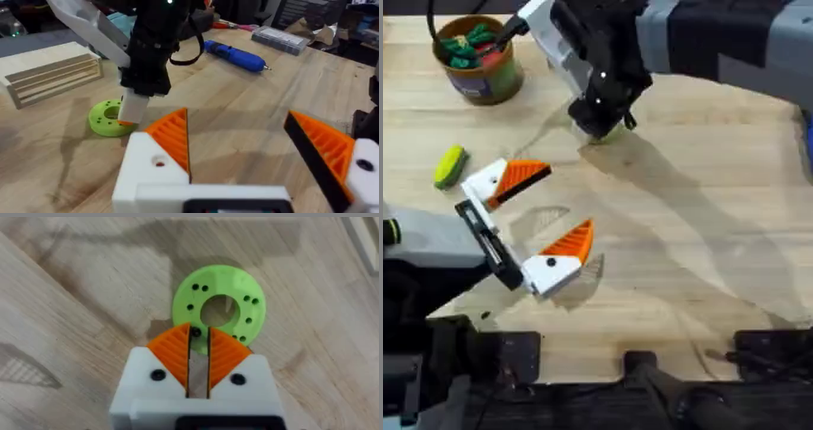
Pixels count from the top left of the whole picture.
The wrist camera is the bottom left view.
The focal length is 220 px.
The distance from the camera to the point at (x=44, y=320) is 207 mm.
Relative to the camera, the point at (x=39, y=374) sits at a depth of 223 mm.
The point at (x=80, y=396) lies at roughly 234 mm from the camera.
